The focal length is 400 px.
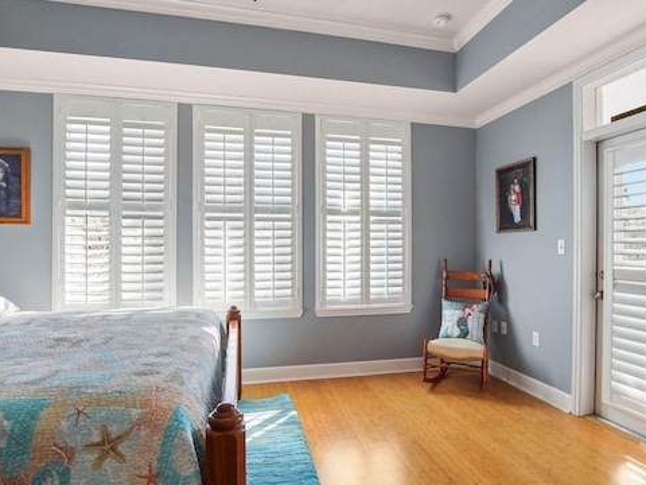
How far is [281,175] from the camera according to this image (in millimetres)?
3602

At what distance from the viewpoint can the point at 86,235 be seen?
3.30m

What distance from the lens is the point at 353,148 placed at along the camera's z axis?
3741mm

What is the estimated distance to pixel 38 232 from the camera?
128 inches

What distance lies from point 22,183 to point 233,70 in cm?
185

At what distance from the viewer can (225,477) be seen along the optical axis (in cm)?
104

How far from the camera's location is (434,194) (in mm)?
3940

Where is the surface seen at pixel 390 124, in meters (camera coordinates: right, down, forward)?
(0.65, -1.12, 3.83)

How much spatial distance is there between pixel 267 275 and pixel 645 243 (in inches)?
108

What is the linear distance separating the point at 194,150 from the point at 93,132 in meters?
0.77

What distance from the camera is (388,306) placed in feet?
12.5

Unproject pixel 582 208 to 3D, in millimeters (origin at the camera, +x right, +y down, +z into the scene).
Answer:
(1831, -242, 2779)

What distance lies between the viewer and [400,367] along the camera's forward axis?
3863mm

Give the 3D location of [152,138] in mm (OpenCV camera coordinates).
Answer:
(-1391, -855, 3384)

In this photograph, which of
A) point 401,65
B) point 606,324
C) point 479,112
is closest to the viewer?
point 606,324

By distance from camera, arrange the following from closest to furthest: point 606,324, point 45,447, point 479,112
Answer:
point 45,447 < point 606,324 < point 479,112

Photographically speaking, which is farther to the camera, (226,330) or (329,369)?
(329,369)

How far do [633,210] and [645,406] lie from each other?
3.99ft

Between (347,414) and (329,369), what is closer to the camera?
(347,414)

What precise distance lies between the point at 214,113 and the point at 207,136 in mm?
208

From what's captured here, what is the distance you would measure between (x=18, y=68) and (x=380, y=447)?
141 inches

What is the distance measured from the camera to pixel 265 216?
11.7ft

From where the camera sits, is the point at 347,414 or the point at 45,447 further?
the point at 347,414
